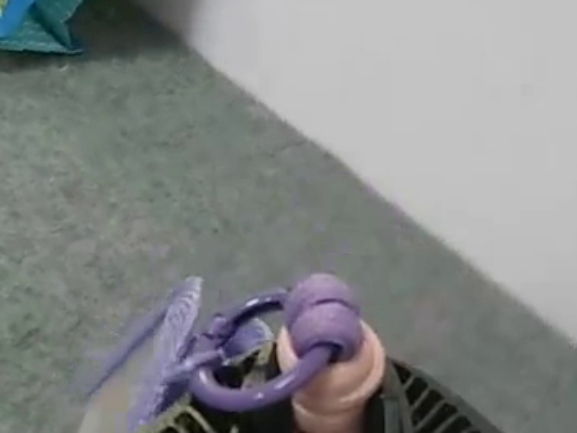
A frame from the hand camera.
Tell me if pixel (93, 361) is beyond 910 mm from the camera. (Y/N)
N

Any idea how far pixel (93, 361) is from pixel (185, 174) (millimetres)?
Approximately 159 mm.

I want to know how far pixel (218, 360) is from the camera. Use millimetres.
119 mm or so.

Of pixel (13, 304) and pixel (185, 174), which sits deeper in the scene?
It's pixel (185, 174).

